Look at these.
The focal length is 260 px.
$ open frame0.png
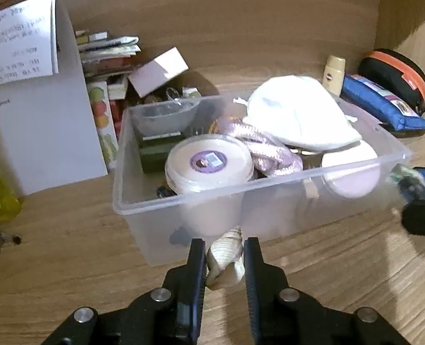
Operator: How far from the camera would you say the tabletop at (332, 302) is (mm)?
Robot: 162 millimeters
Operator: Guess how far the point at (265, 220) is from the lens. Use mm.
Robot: 193 millimeters
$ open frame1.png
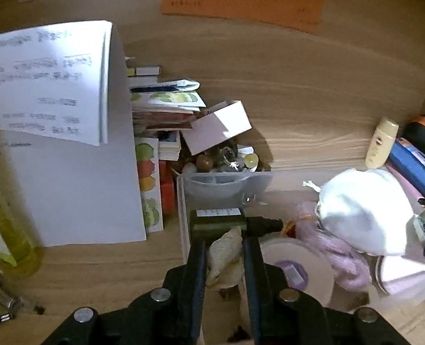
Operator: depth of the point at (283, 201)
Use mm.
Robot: 276 millimeters
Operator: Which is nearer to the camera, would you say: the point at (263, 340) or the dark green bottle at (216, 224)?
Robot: the point at (263, 340)
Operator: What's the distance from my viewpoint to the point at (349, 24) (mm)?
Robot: 289 millimeters
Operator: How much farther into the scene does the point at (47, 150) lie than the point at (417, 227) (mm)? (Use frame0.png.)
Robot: 157 millimeters
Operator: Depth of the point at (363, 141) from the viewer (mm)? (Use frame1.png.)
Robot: 423 millimeters
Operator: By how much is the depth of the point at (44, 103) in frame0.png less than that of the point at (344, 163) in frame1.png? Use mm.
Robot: 208 millimeters
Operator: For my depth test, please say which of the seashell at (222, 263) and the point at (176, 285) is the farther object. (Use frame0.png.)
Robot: the seashell at (222, 263)
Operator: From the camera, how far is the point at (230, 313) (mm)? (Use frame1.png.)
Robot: 198 millimeters
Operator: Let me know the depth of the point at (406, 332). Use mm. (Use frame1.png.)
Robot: 166 millimeters
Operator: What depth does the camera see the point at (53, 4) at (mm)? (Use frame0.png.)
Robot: 136 millimeters
